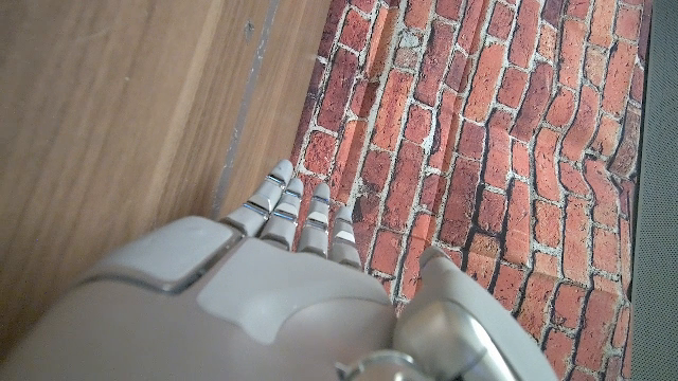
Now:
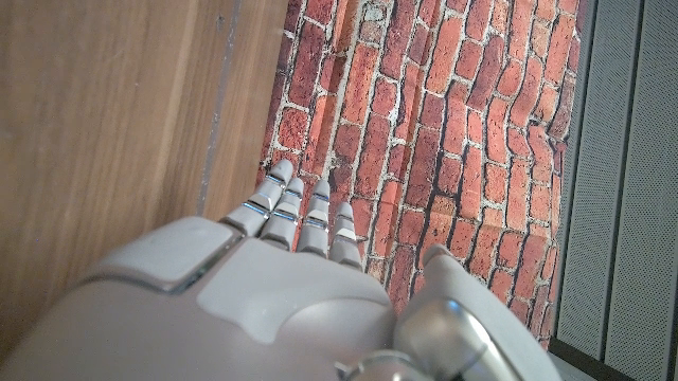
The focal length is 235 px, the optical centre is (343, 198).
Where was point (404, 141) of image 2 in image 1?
[439, 171]
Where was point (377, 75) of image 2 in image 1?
[411, 101]
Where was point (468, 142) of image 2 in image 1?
[514, 175]
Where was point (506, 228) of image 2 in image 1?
[564, 278]
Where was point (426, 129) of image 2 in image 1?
[464, 159]
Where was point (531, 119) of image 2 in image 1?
[587, 152]
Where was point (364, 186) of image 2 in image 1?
[393, 218]
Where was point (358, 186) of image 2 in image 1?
[386, 217]
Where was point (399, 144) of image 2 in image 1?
[434, 174]
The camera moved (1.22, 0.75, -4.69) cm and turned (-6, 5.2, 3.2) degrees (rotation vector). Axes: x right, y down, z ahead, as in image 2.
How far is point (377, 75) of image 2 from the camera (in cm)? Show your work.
Match in image 1: (411, 101)
Lens distortion: small, but non-square pixels can throw off triangulation
Estimated depth ≈ 58.3 cm
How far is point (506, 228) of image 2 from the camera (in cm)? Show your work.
Match in image 1: (564, 278)
Lens distortion: small
With the camera's turn undone = (564, 278) rotated by (6, -5.2, -3.2) degrees = (525, 236)
Shift in x = 525 − 506 = 19 px
Pixels from centre = 525 − 343 = 182 px
Depth = (focal length × move right − pixels from centre × move ahead) / shift = (235 × 1.22 − 182 × (-4.69)) / 19 = (286.7 − (-853.58)) / 19 = 1140.28 / 19 = 60.0 cm
